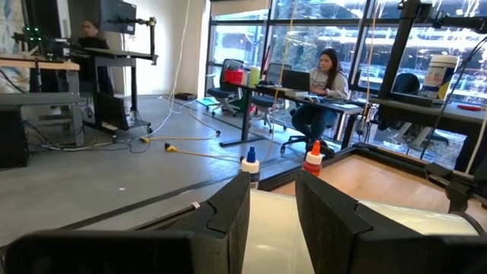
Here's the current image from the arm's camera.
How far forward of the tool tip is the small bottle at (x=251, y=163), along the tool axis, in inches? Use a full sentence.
Only counting the approach direction, the small bottle at (x=251, y=163) is forward of the fingertip plane by 9.8 inches.
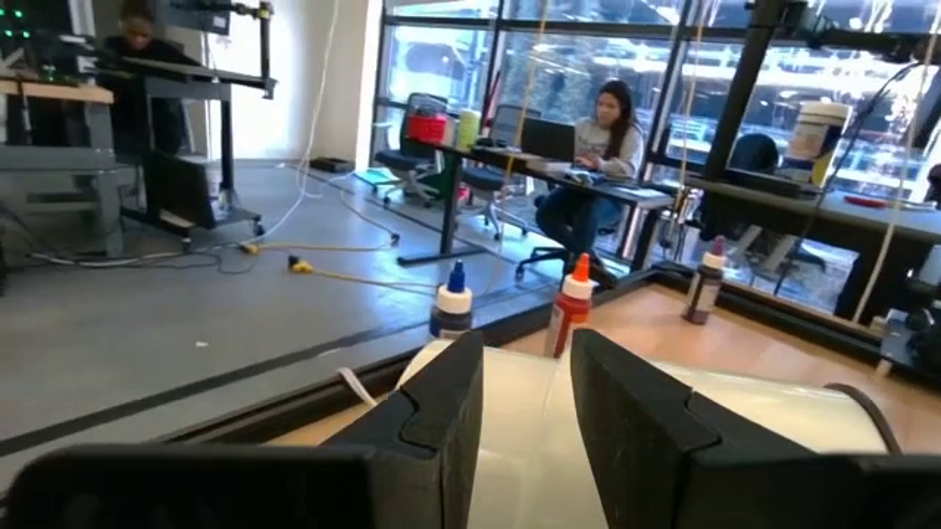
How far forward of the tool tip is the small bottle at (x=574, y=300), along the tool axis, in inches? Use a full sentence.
Only counting the approach direction, the small bottle at (x=574, y=300) is forward of the fingertip plane by 12.0 inches.
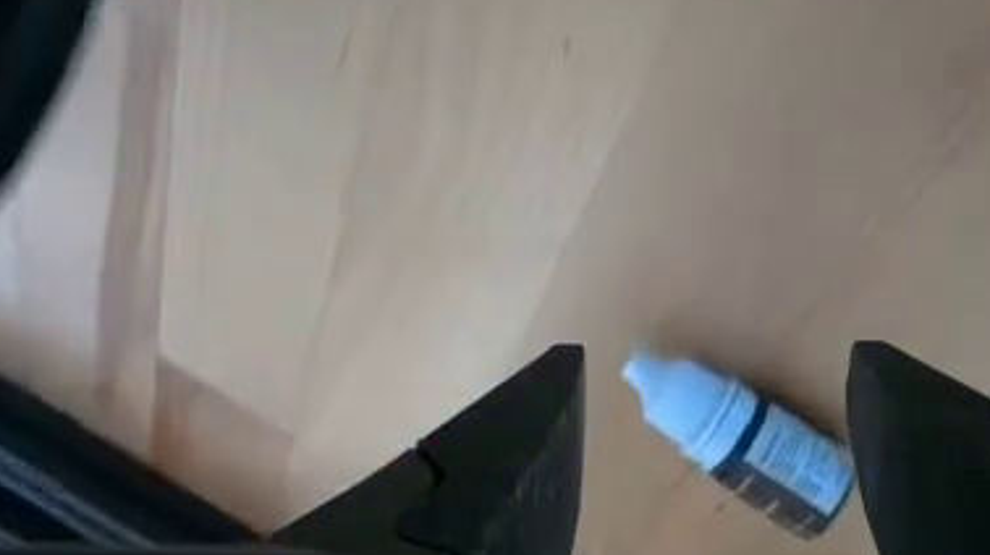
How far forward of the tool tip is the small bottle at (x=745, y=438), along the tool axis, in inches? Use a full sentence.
Only counting the approach direction, the small bottle at (x=745, y=438) is forward of the fingertip plane by 1.5 inches.
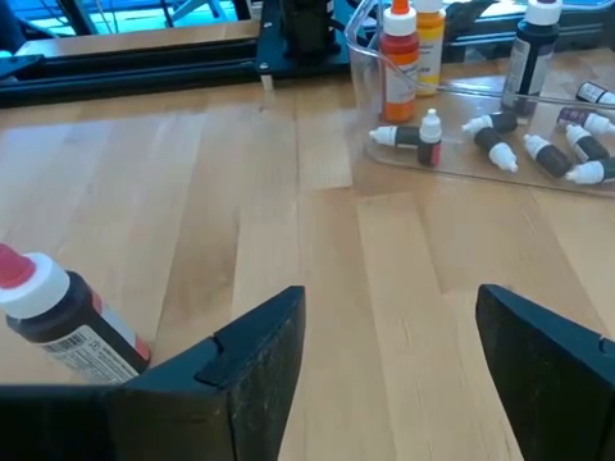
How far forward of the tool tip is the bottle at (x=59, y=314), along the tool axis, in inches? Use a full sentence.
Only counting the approach direction, the bottle at (x=59, y=314) is forward of the fingertip plane by 2.4 inches.
